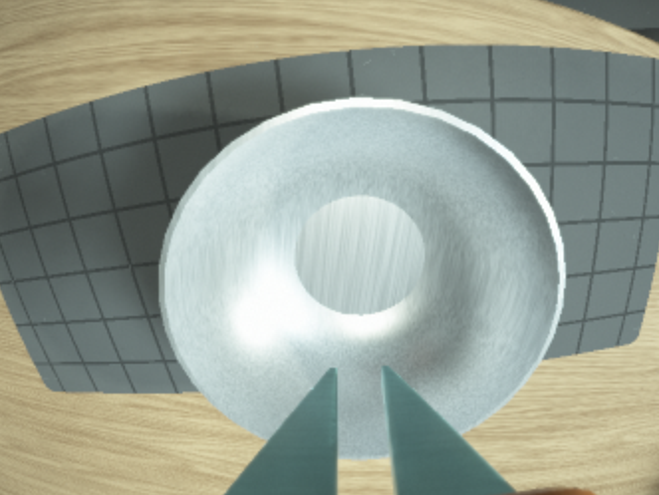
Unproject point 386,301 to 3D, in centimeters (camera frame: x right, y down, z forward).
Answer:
(3.5, 3.3, 26.1)

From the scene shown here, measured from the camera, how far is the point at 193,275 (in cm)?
21.1

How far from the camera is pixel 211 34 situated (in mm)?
209

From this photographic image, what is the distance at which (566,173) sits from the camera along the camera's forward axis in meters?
0.230

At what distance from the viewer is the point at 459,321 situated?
0.247 metres

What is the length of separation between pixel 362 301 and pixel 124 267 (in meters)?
0.157

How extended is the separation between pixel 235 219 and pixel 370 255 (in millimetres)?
81

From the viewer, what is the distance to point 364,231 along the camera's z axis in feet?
0.802

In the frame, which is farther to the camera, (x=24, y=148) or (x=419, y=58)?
(x=24, y=148)

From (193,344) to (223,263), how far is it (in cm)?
4.7

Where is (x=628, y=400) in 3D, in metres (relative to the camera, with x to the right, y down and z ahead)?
(0.267, 0.134, 0.302)

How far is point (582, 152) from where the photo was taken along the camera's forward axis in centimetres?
22.4

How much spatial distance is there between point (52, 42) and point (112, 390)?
10.24 inches

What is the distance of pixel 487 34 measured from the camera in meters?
0.204

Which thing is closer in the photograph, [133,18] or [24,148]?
[133,18]

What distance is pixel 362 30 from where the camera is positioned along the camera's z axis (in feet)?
0.679

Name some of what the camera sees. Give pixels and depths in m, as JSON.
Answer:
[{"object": "bowl", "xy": [362, 269], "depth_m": 0.254}]
